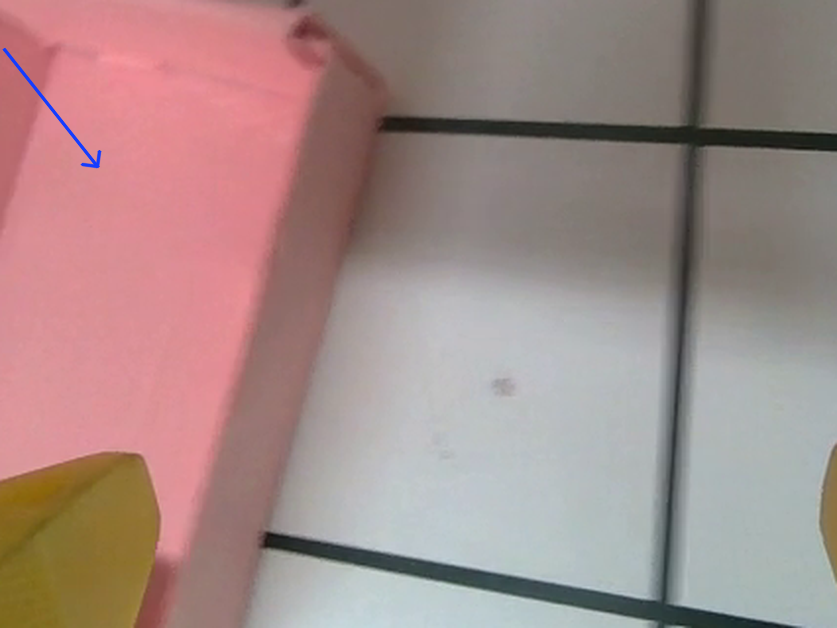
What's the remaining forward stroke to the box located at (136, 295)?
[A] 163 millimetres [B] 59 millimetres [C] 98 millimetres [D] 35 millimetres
C
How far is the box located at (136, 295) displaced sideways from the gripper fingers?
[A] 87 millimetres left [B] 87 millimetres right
A
